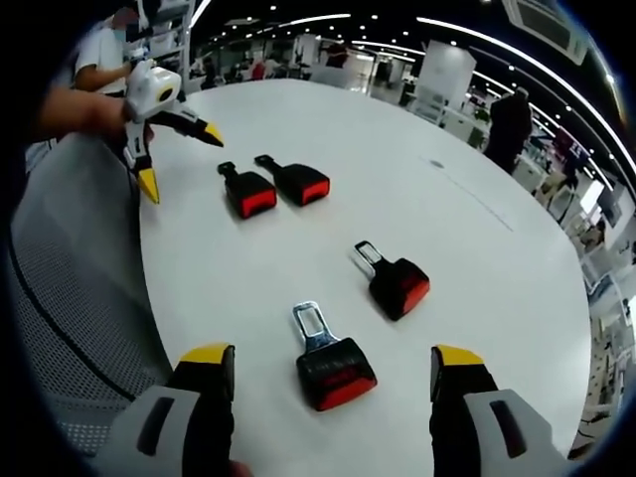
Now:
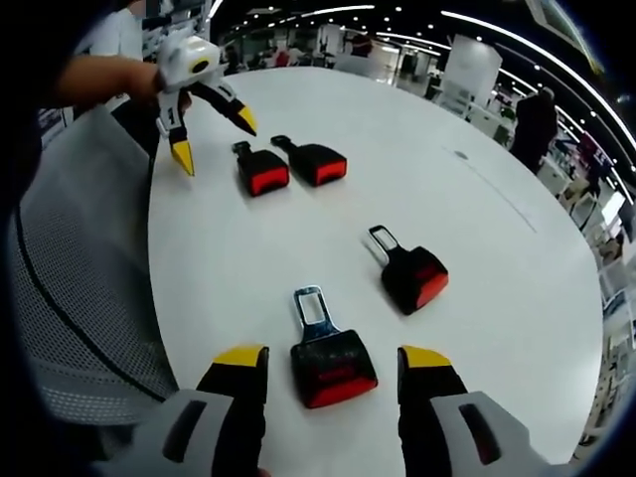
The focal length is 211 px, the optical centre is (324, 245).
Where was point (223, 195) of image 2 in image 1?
[213, 217]
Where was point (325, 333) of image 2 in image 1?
[325, 343]
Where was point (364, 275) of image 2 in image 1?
[353, 288]
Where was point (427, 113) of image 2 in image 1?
[403, 124]
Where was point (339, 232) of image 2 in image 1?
[327, 249]
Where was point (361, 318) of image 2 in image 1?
[353, 326]
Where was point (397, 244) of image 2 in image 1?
[381, 258]
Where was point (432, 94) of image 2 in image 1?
[406, 101]
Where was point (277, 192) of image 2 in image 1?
[266, 213]
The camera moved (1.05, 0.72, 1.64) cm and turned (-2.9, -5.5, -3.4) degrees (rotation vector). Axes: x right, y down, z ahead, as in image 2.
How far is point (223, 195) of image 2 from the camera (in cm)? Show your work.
In image 1: (213, 217)
Lens distortion: too large to triangulate
Estimated depth ≈ 23.8 cm
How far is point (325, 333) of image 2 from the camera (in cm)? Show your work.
In image 1: (325, 343)
Lens distortion: too large to triangulate
Estimated depth ≈ 14.2 cm
